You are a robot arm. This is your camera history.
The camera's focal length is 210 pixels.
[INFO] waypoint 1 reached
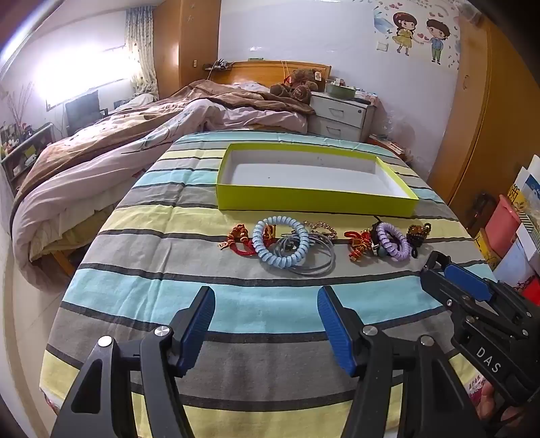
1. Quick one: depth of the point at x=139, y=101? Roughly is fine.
174 cm
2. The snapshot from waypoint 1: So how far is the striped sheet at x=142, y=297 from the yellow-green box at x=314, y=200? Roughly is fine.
21 cm
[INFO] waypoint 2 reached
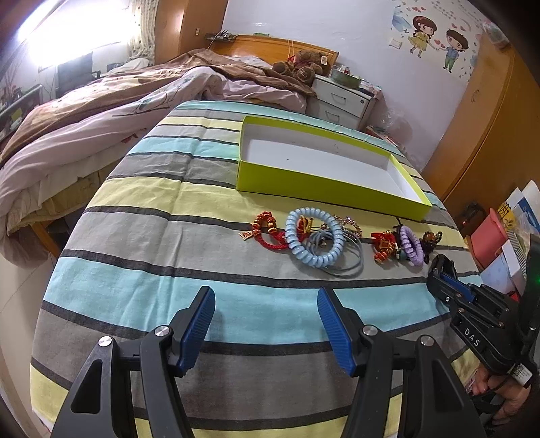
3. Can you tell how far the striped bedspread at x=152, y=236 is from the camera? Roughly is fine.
15 cm
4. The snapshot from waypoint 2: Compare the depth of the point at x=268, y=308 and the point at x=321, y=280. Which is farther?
the point at x=321, y=280
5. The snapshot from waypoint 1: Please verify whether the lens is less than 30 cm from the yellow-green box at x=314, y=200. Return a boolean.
true
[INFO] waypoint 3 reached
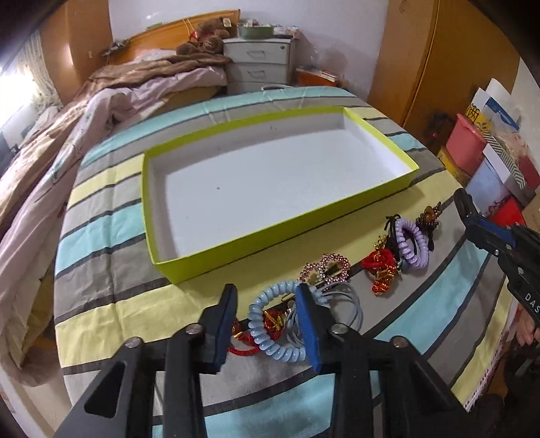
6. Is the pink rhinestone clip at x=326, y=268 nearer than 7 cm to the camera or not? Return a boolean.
false
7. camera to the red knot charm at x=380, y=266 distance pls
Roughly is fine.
14 cm
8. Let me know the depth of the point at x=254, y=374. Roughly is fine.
11 cm
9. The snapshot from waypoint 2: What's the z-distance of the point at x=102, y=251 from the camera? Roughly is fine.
13 cm
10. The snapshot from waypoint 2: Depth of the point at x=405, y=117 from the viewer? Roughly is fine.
118 cm
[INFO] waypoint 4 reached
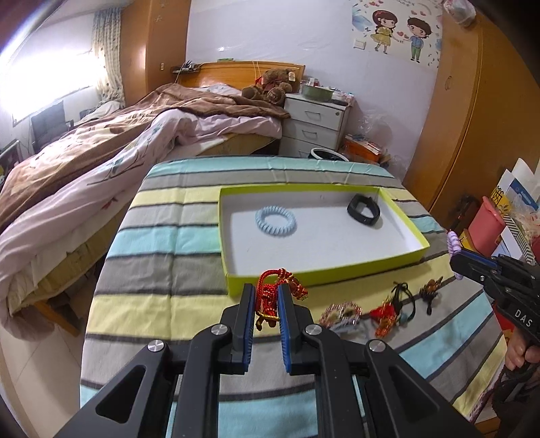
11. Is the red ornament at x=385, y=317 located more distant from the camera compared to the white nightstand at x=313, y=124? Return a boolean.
false
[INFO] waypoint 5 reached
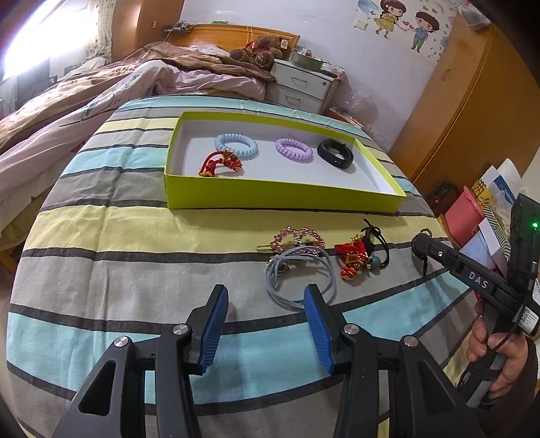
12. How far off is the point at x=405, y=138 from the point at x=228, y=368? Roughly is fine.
160 cm
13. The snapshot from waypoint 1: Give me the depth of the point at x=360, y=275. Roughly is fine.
18 cm
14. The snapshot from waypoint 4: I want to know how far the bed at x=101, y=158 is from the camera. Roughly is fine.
53 cm
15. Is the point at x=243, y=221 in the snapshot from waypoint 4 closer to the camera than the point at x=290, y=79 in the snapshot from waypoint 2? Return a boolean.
true
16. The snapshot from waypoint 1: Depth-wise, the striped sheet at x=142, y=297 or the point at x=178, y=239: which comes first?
the striped sheet at x=142, y=297
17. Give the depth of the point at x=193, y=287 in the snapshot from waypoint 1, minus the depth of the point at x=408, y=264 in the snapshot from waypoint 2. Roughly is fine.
-3 cm
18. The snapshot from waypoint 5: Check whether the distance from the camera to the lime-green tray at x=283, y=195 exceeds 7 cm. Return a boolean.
true
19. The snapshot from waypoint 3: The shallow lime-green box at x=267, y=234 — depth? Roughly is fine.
14 cm
